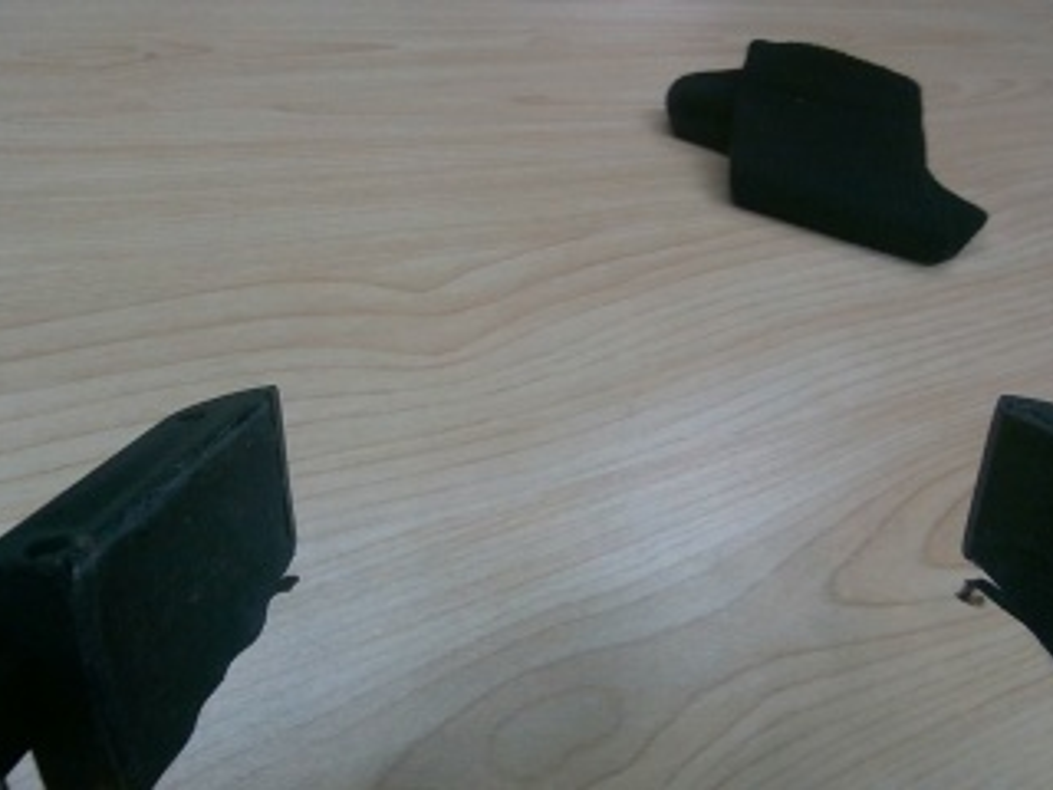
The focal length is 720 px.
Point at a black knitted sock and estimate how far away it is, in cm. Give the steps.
Position in the image: (811, 116)
Edge pixels: (673, 92), (930, 174)
Size in pixels = sqrt((930 - 673)^2 + (174 - 92)^2) = 270 px
Physical size: about 10.0 cm
Distance from the camera = focal length * physical size / size in pixels = 720 * 10.0 / 270 = 26.7 cm
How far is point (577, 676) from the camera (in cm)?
13.1
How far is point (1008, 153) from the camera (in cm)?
33.5
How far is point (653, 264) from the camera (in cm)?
22.5
